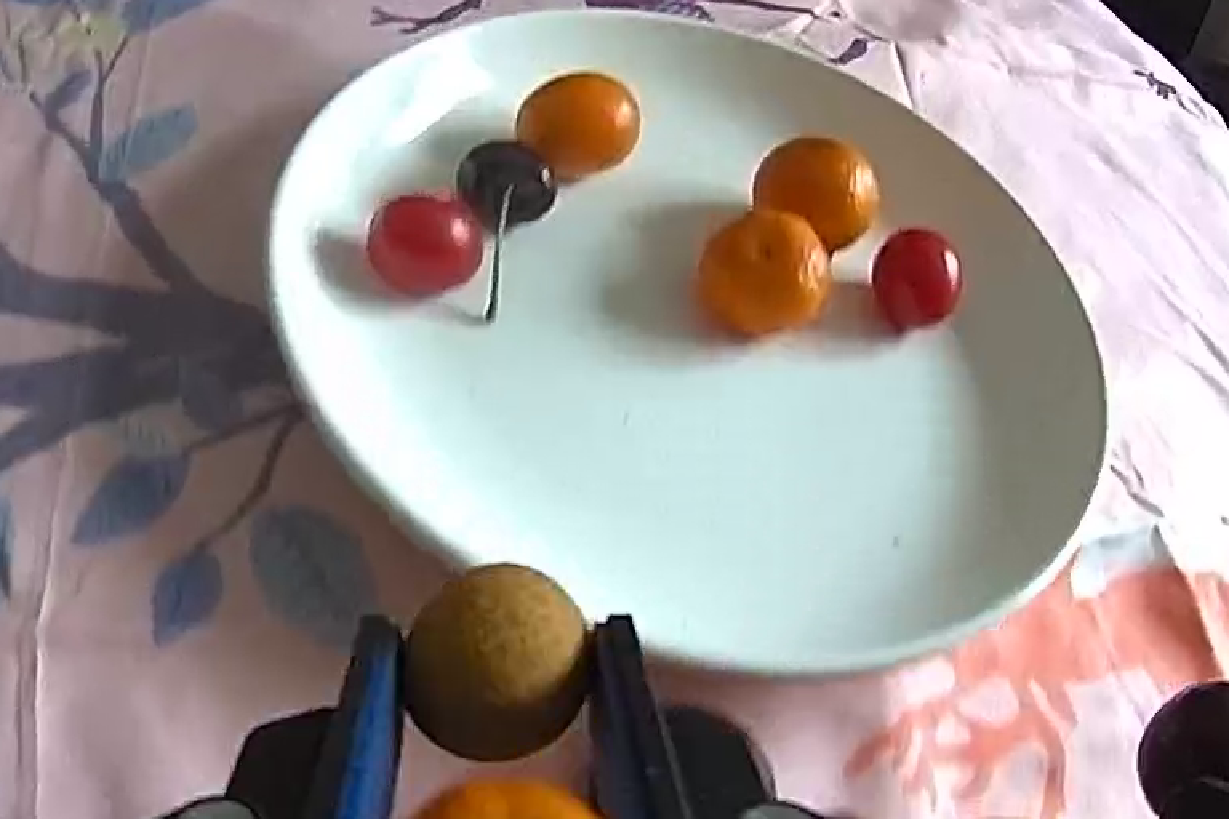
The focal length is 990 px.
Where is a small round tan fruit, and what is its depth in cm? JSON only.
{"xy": [496, 677], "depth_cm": 11.7}
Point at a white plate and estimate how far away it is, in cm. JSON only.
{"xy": [813, 562], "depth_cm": 24.4}
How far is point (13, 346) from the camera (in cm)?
26.5
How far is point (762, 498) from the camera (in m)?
0.255
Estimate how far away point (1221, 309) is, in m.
0.337
